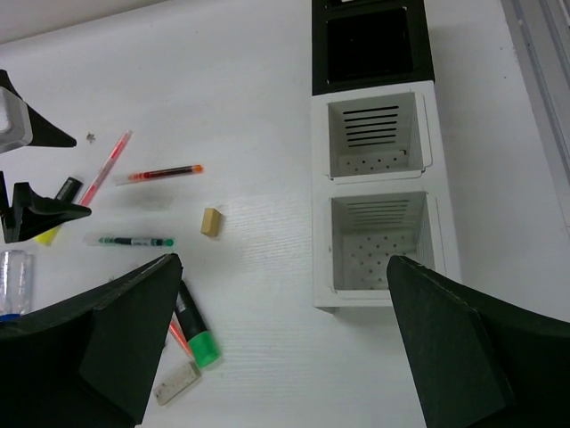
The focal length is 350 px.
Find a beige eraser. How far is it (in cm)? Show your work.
Location: (210, 223)
Opposite edges: (208, 236), (214, 208)
Apparent size = √((214 - 208)² + (236 - 208)²) = 29 px
True size ≈ 3.5 cm
Distance = focal length · true size / apparent size = 350 · 3.5 / 29 = 42.2 cm
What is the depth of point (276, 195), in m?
0.442
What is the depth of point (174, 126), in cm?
52.1
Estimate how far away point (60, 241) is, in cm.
50.8
